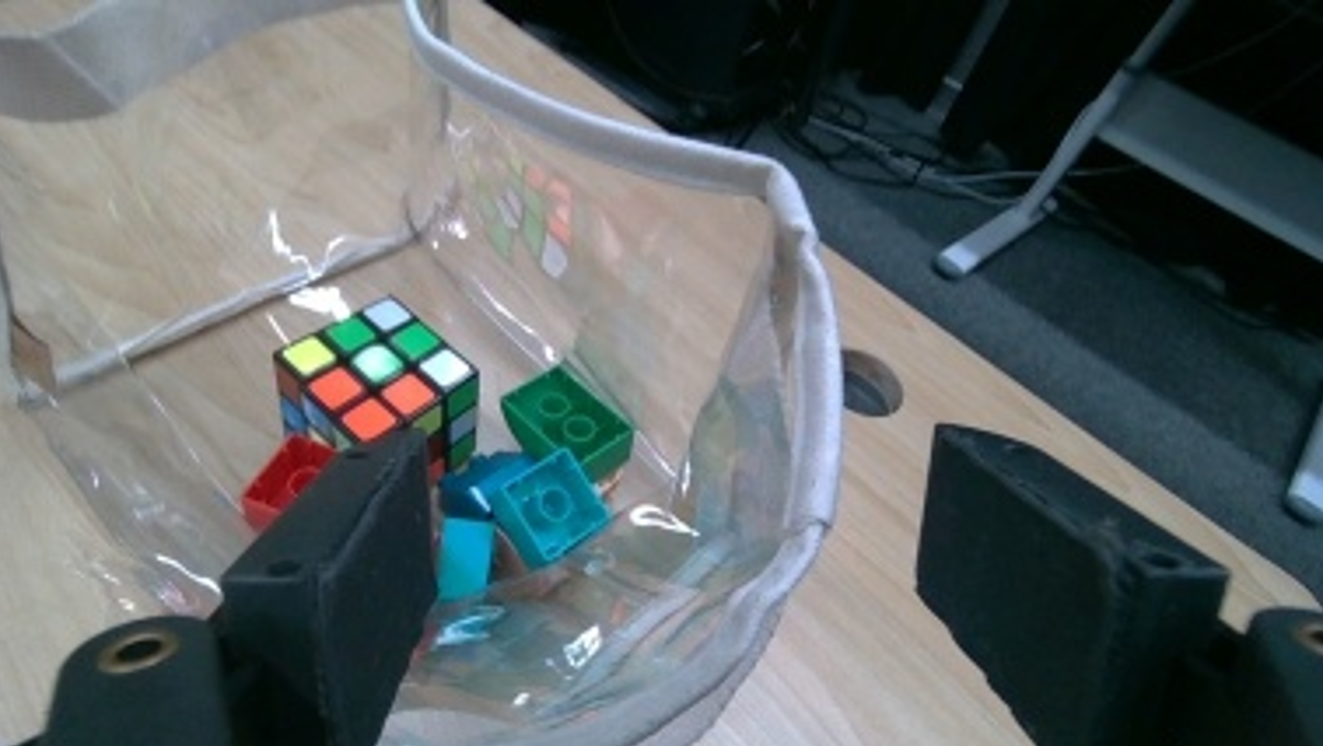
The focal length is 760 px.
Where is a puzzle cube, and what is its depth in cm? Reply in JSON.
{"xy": [372, 376], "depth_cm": 28.1}
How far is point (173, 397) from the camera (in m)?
0.33
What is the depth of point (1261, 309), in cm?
171.5
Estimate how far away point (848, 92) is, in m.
2.00
